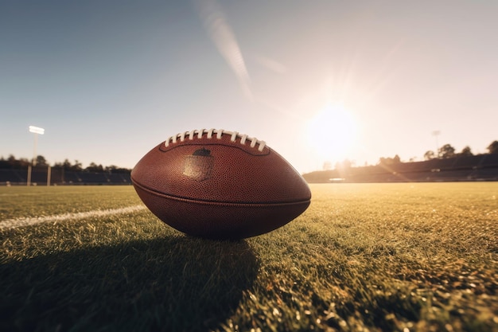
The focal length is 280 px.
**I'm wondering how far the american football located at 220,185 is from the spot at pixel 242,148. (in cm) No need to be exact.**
It's about 7 cm.

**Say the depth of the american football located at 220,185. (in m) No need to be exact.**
Maybe 0.41 m.

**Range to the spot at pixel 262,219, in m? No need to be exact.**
Roughly 0.42 m.

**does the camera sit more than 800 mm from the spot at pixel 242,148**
No

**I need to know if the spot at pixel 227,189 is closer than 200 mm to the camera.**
No

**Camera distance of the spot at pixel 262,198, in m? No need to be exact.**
The depth is 0.42 m.

